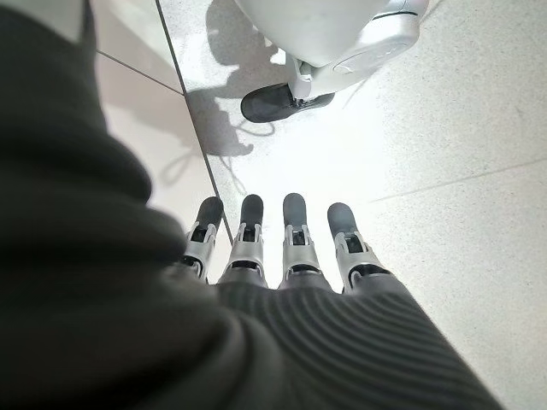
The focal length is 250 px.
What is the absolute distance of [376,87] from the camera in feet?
1.468

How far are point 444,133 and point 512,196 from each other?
0.579 feet

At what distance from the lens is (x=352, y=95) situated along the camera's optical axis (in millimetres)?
453

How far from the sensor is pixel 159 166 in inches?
11.17

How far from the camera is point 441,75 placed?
0.434 metres

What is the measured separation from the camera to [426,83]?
439 mm

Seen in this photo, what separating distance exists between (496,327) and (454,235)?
0.228m

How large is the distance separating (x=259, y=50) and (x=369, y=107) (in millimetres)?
222

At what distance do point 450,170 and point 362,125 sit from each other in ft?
0.601

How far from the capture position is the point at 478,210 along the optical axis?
474 millimetres

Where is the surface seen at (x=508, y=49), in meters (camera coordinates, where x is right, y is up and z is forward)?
(0.437, 0.270, 0.414)

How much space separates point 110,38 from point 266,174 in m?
0.317

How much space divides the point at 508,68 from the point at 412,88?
16.3 centimetres

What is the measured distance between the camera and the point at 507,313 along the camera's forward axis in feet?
1.651

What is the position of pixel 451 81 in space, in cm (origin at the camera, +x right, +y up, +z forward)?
(34.7, 21.8, 43.5)

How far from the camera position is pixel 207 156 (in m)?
0.457

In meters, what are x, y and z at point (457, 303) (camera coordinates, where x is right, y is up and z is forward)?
(0.422, -0.198, 0.514)

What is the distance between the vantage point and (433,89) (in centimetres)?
44.0
